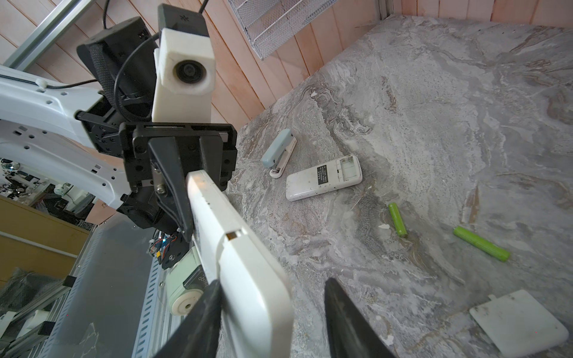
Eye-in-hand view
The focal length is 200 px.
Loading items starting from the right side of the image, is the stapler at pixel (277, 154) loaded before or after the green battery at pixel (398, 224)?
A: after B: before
A
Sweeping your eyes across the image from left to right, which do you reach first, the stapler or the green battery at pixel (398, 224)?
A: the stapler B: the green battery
A
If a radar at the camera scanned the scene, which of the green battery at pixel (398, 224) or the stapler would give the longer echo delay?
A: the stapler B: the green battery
A
